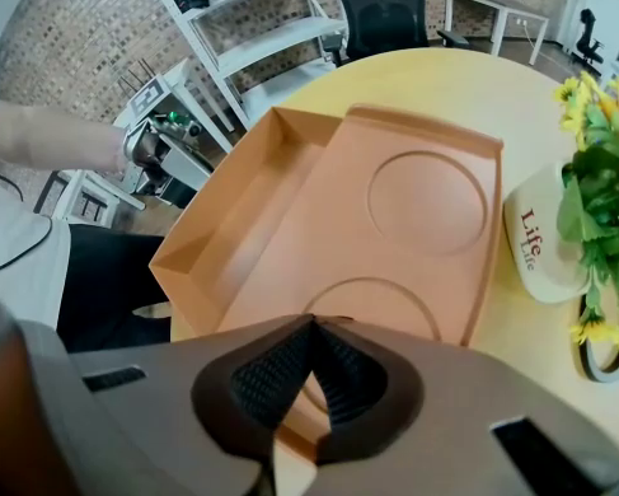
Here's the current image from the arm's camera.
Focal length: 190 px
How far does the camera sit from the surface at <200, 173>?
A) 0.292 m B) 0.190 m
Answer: B)
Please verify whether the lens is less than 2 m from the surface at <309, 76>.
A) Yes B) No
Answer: A)
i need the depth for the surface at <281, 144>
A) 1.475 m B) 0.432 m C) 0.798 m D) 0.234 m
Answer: D)
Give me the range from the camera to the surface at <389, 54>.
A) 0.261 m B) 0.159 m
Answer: A)
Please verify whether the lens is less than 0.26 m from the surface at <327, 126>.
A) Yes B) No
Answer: A)
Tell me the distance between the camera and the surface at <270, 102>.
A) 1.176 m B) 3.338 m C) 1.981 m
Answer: A)
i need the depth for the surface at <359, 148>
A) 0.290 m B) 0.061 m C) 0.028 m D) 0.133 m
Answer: D)
